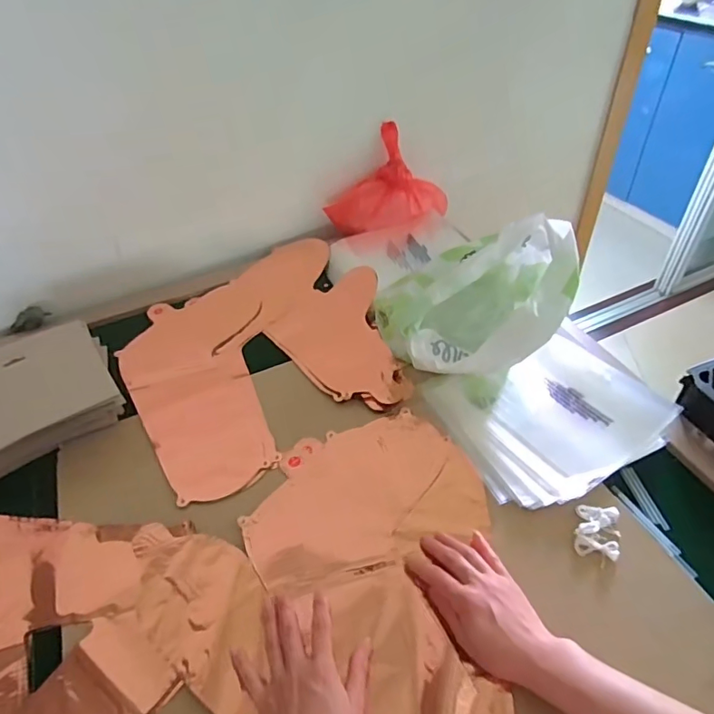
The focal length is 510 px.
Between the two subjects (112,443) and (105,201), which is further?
(105,201)

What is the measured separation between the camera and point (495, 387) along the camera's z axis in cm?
70.7

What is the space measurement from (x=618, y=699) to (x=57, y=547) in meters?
0.569

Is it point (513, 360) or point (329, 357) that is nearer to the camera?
point (513, 360)

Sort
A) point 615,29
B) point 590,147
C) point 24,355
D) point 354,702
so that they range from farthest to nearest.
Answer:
point 590,147 → point 615,29 → point 24,355 → point 354,702

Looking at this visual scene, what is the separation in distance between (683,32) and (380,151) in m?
1.744

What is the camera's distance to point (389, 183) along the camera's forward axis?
952 mm

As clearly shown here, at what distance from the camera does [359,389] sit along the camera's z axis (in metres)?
0.699

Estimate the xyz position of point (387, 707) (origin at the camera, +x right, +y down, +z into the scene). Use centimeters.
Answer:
(2.7, 30.8, 43.7)

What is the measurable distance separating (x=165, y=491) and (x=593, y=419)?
539 millimetres

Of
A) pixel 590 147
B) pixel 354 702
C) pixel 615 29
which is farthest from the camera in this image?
pixel 590 147

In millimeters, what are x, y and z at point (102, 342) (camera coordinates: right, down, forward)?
(-393, -23, 780)

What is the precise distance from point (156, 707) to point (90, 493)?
0.881 ft

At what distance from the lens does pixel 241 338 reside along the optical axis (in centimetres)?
80.8

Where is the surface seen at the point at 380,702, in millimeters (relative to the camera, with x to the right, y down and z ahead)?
(20, 306, 439)

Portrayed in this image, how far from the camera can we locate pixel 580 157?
1.226 metres

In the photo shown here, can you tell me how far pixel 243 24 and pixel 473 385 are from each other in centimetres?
68.9

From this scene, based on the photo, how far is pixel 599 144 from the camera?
4.066 ft

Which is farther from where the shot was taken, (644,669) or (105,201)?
(105,201)

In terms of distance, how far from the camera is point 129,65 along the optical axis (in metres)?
0.785

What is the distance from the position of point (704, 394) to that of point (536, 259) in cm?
26.5

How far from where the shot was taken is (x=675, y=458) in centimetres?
60.9

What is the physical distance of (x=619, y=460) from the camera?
1.948 ft
